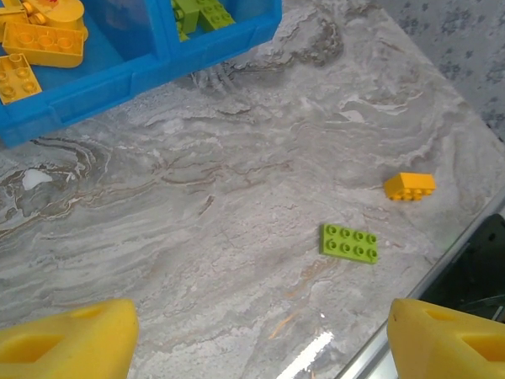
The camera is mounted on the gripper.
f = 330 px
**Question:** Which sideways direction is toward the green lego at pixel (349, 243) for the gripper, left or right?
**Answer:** Right

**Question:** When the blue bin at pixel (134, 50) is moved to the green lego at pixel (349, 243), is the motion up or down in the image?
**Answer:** Down

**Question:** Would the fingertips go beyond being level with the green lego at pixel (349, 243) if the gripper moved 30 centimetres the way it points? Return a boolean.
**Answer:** True

